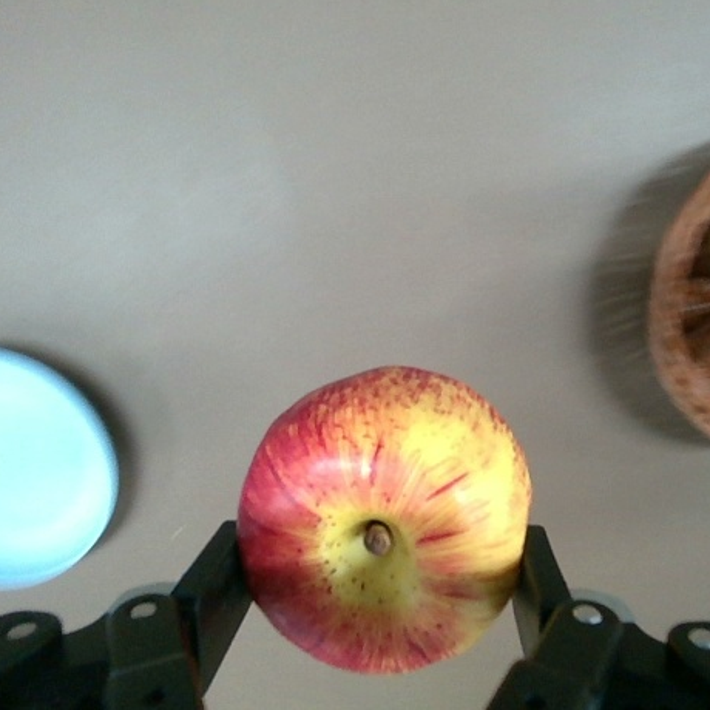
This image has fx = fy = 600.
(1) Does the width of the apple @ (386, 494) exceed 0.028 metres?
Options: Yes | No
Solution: Yes
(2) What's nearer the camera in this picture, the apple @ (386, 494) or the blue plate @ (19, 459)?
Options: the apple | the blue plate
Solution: the apple
